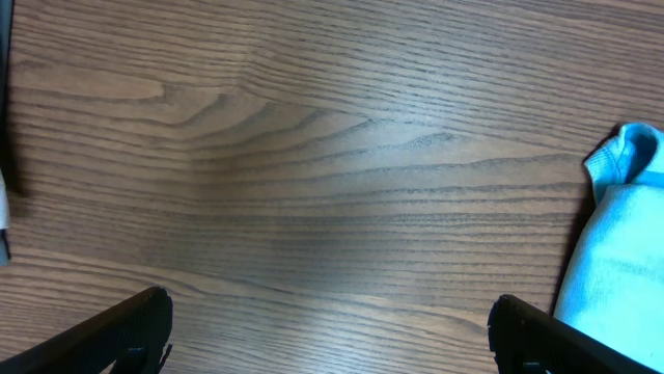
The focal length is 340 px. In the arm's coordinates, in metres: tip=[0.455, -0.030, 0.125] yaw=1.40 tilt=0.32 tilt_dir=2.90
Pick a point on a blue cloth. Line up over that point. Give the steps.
Blue cloth: pixel (609, 305)
Where the gripper would land: (327, 213)
Gap right in the image ≈ 0.182 m
Gap up in the image ≈ -0.055 m
Image right, in the arm's axes = (cos(yaw), sin(yaw)) = (cos(1.40), sin(1.40)) = (0.170, 0.985)
Image up, in the arm's axes = (-sin(yaw), cos(yaw)) = (-0.985, 0.170)
Move = gap right * image right + gap up * image up = 0.182 * (0.170, 0.985) + (-0.055) * (-0.985, 0.170) = (0.085, 0.170) m
Goal = tip + move = (0.455, -0.030) + (0.085, 0.170) = (0.540, 0.140) m
Distance to move = sqrt(0.085^2 + 0.170^2) = 0.190 m
Lined up already (within 0.02 m)? 0.190 >= 0.02, so no
